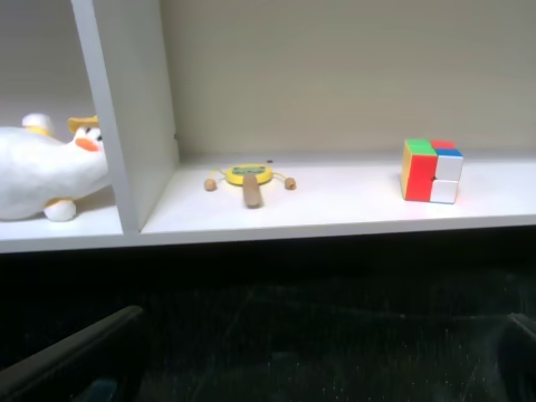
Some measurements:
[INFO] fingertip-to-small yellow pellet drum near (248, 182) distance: 28.9cm
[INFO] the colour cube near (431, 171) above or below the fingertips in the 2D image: above
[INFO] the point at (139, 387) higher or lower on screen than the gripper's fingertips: lower
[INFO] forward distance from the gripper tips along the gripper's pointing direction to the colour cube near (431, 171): 25.7cm
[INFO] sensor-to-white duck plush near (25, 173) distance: 28.8cm
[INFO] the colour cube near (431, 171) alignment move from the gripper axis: 9.9cm to the right, 6.6cm down
